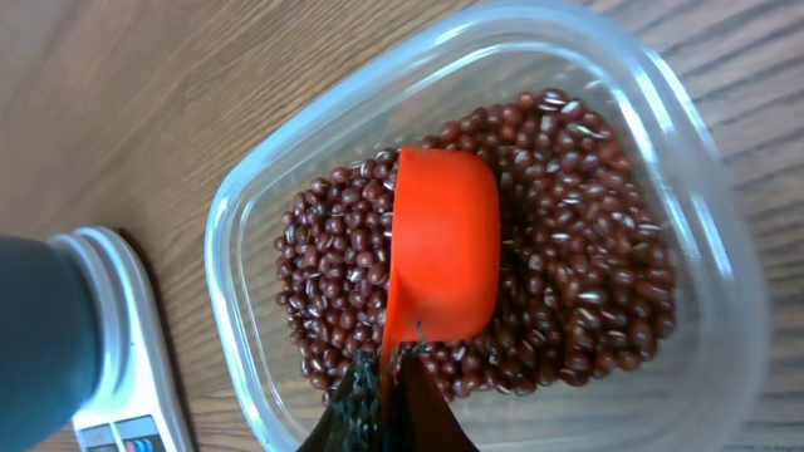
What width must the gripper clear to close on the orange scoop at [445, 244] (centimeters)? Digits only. 3.1
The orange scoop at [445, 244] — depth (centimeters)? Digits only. 11.0
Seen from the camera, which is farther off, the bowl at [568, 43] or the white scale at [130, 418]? white scale
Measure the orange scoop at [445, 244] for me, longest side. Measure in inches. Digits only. 2.2
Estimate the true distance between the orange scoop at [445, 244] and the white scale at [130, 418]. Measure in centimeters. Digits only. 32.8
